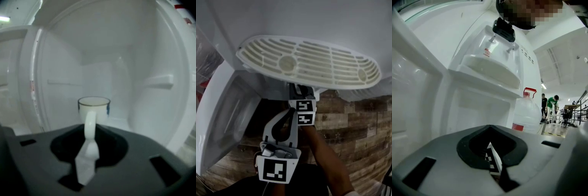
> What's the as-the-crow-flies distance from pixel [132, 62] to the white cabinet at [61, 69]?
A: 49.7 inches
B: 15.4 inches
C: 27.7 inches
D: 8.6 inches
D
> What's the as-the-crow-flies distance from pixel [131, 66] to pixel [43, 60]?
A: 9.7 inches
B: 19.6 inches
A
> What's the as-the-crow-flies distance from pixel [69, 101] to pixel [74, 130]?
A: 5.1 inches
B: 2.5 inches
A
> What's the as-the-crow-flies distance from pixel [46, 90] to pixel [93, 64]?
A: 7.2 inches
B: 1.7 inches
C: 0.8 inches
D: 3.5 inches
A
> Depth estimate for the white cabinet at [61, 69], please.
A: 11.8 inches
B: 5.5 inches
B
